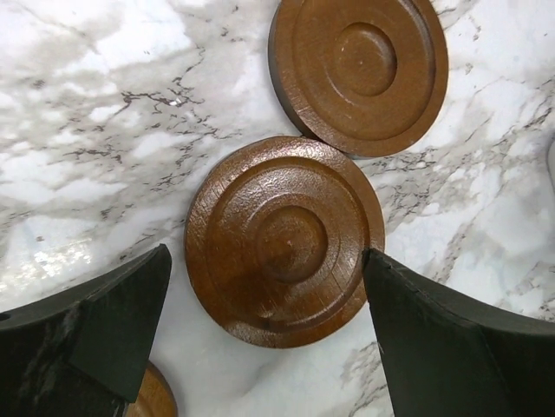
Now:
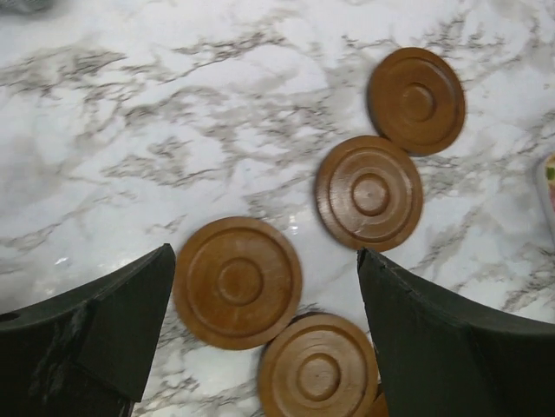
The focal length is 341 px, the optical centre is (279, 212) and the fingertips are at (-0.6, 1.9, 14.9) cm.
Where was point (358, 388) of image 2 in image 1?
out of view
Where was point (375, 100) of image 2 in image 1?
[286, 64]
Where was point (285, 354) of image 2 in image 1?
out of view
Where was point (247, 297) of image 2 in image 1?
out of view
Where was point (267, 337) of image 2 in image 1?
out of view
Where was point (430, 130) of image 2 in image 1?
[390, 110]
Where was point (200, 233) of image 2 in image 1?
out of view
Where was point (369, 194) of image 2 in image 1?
[289, 243]
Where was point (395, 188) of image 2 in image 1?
[334, 222]
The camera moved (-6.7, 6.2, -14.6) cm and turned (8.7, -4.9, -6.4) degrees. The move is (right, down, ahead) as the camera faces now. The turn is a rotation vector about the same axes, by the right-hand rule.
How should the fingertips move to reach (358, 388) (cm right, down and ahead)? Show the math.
Same point in image 1: out of view, so can't triangulate
Depth by eye: about 30.0 cm
Right of the camera = (x - centre x) * depth / focal length = (358 - 279) * 30.0 / 341 = 7.0 cm
Down from the camera = (y - centre y) * depth / focal length = (388 - 212) * 30.0 / 341 = 15.5 cm
From the fingertips = (right, down, depth) - fingertips = (7.0, 15.5, 30.0) - (-0.6, 1.9, 14.9) = (7.6, 13.6, 15.1) cm
Between the fingers? no
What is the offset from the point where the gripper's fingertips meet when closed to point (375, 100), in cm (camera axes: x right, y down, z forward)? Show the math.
Same point in image 1: (286, 64)
Lens distortion: small
Without the rotation = (286, 64) rotated by (-8.7, 4.9, 6.4) degrees = (327, 124)
Parallax in x = 327 - 375 = -48 px
Pixels from centre = 327 - 279 = 48 px
Depth = (focal length * move right - pixels from centre * move ahead) / parallax = (341 * (-6.7) - 48 * (-14.6)) / (-48) = (-2284.7 - (-700.8)) / (-48) = -1583.9 / (-48) = 33.0 cm
Right of the camera = (x - centre x) * depth / focal length = (375 - 279) * 33.0 / 341 = 9.3 cm
Down from the camera = (y - centre y) * depth / focal length = (100 - 212) * 33.0 / 341 = -10.8 cm
From the fingertips = (right, down, depth) - fingertips = (9.3, -10.8, 33.0) - (-0.6, 1.9, 14.9) = (9.9, -12.7, 18.1) cm
Between the fingers? no
